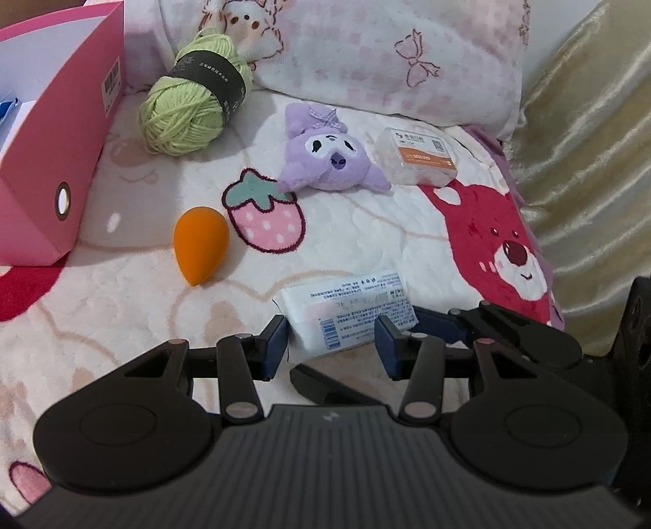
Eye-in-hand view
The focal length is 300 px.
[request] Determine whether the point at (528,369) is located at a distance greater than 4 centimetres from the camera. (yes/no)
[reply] Yes.
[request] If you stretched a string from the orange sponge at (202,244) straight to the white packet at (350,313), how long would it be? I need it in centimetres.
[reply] 10.3 centimetres.
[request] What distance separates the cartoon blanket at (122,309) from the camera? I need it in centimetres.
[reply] 16.6 centimetres.
